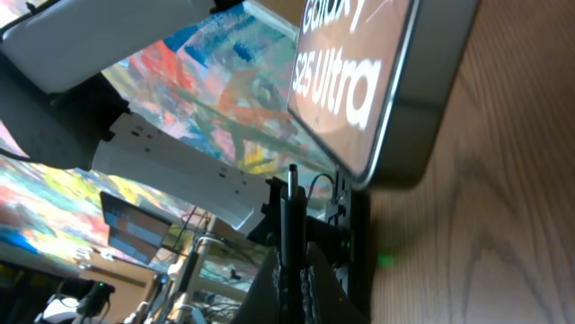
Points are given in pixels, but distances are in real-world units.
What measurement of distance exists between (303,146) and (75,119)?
90.3cm

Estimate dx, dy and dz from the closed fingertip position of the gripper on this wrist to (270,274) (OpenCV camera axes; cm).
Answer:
(-0.4, -0.5, -1.7)

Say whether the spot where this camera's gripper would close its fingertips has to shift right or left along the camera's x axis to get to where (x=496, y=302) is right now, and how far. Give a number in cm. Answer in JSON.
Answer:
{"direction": "right", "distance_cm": 17.9}

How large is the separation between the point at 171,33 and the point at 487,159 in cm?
33.2

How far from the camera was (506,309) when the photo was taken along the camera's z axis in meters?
0.236

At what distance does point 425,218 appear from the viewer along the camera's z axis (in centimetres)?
34.9

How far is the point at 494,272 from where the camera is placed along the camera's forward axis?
255mm

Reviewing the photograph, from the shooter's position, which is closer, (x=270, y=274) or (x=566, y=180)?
(x=270, y=274)

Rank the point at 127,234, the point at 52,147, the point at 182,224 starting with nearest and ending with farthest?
the point at 52,147
the point at 182,224
the point at 127,234

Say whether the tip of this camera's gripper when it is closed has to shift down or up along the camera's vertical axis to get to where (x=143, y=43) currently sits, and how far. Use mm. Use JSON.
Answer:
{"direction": "up", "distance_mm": 129}

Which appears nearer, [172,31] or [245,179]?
[172,31]

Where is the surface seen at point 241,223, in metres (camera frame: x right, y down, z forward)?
(-0.053, 0.077, 0.355)

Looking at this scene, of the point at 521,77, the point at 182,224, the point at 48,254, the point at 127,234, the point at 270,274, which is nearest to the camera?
the point at 270,274

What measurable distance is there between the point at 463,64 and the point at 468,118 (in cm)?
9.8

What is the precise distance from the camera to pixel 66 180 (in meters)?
1.915

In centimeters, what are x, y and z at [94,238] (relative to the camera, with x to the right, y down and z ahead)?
(-178.7, 73.7, 271.7)

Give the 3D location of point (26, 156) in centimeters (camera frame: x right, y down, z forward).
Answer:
(-25.1, -0.4, 28.0)

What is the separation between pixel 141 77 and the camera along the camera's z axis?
1004 mm

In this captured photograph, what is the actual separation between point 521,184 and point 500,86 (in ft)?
0.425

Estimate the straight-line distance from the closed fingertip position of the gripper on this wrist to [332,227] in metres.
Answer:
0.342

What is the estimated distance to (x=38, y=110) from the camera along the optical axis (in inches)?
9.89

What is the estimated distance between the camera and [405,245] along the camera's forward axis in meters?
0.358

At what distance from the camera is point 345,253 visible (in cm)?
40.7

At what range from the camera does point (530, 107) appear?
0.957ft

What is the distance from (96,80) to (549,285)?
44.2cm

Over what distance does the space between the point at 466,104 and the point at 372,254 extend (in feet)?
0.758
